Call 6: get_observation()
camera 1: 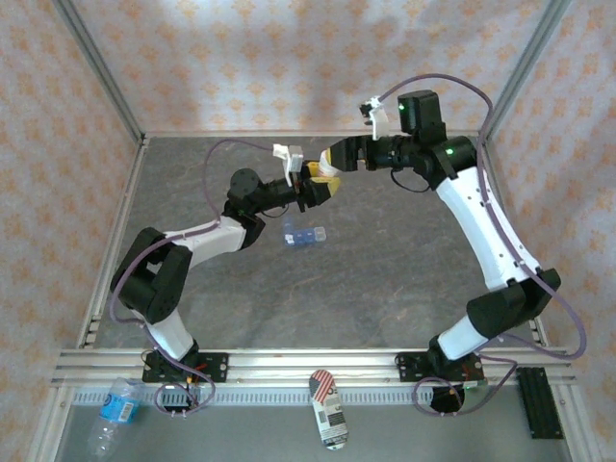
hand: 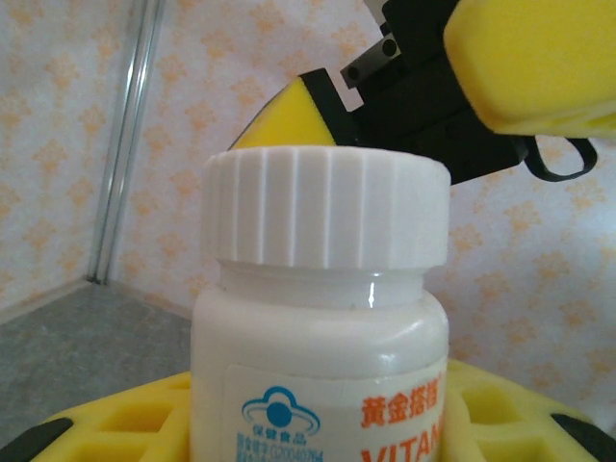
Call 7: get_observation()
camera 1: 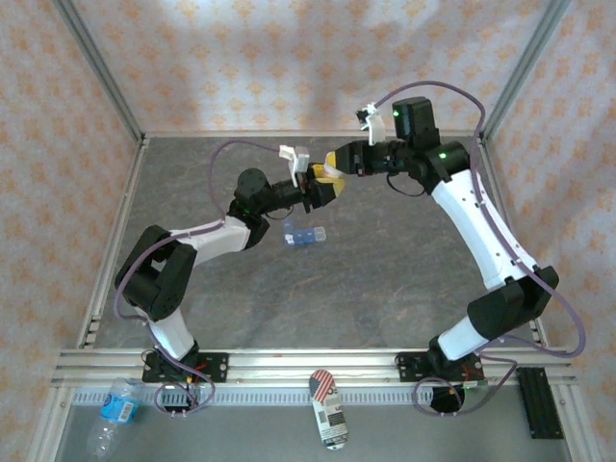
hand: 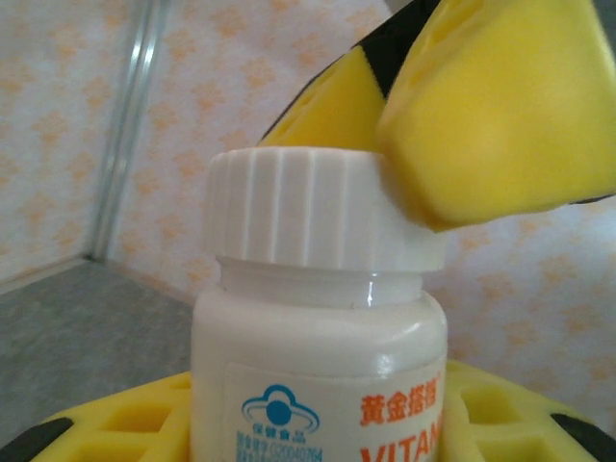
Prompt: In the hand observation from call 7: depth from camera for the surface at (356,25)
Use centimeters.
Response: 58.1 cm or so.

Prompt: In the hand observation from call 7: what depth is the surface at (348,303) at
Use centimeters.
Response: Around 5.5 cm.

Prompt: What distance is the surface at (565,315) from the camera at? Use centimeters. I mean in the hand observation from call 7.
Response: About 61.3 cm.

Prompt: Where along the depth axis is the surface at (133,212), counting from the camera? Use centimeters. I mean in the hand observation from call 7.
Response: I'd say 71.0 cm.

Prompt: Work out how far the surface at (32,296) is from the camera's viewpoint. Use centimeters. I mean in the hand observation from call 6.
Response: It's 60.3 cm away.

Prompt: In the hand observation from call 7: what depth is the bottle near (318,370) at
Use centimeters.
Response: About 5.1 cm from the camera.

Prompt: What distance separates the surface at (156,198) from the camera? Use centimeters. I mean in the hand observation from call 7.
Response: 69.6 cm from the camera.

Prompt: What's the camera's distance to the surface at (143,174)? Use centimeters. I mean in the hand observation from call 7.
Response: Somewhere near 69.1 cm.

